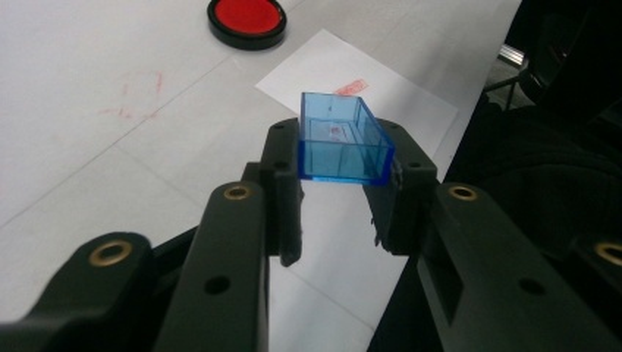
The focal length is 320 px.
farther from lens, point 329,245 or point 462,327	point 329,245
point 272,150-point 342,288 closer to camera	point 272,150
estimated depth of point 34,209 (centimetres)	18
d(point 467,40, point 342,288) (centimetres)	31
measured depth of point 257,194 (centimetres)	8
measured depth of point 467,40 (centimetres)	35
